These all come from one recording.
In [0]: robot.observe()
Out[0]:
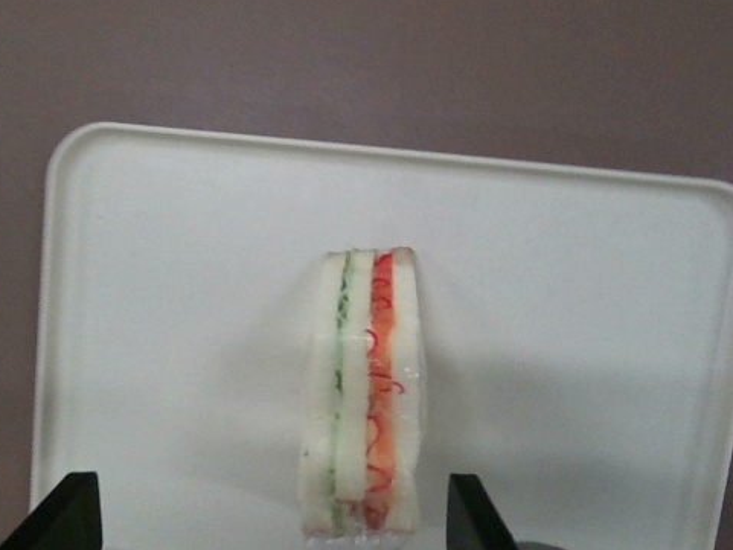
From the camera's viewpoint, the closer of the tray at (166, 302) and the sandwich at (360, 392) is the sandwich.
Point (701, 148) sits 312 millimeters from the camera.
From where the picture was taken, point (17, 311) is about 326 millimeters away.
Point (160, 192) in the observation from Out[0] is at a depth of 317 millimeters.
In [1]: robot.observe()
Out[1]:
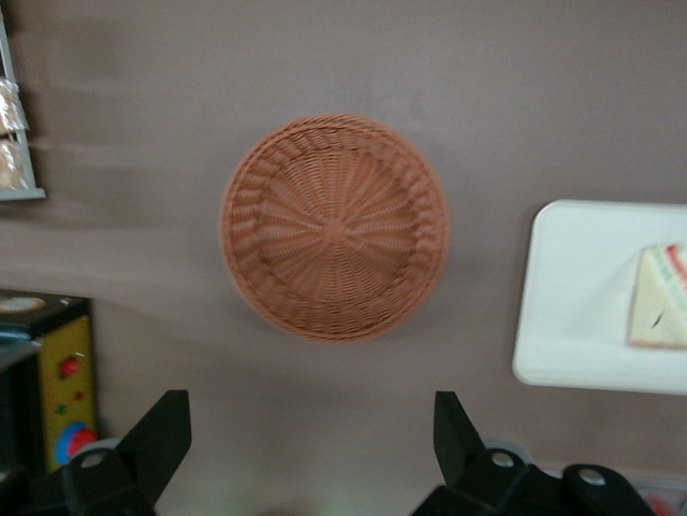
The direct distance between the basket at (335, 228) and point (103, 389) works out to 458 millimeters.
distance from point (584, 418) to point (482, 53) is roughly 545 millimeters
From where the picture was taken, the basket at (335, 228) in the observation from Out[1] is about 573 millimeters away.
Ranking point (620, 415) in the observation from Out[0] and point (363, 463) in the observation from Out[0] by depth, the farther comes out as point (620, 415) in the observation from Out[0].
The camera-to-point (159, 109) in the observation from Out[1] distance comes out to 563 millimeters.
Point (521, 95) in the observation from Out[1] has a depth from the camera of 534 millimeters.
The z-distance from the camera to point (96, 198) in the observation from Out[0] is 318 millimeters.
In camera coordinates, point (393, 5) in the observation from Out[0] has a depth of 311 millimeters.
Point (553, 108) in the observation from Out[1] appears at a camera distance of 535 millimeters.
